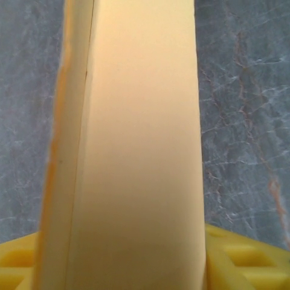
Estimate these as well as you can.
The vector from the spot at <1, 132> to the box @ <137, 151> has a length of 26.6 centimeters.
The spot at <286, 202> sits 14.4 centimeters from the camera.
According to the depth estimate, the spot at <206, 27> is 19.7 centimeters from the camera.
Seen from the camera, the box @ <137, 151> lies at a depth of 5.7 centimeters.
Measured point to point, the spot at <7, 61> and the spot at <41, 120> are 12.4 centimeters apart.
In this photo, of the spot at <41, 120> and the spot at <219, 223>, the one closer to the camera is the spot at <219, 223>.
